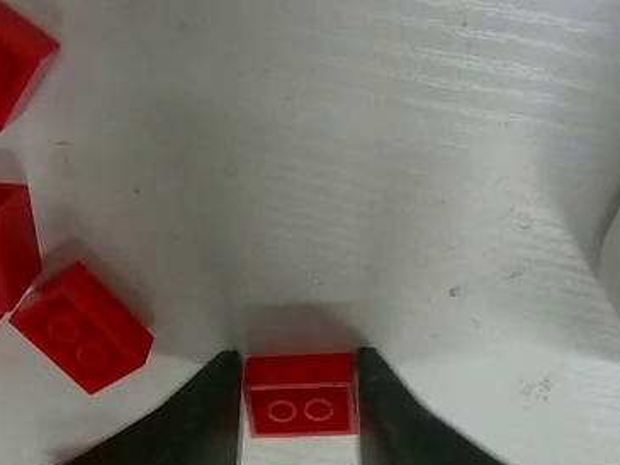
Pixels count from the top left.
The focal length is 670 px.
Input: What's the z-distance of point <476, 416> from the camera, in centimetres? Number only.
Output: 15.7
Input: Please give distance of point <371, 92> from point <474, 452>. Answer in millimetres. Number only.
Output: 64
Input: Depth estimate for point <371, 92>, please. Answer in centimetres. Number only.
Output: 12.0
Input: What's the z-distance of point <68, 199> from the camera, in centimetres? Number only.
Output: 13.2
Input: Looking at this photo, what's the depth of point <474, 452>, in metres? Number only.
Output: 0.086
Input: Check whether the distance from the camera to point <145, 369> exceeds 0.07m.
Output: Yep.
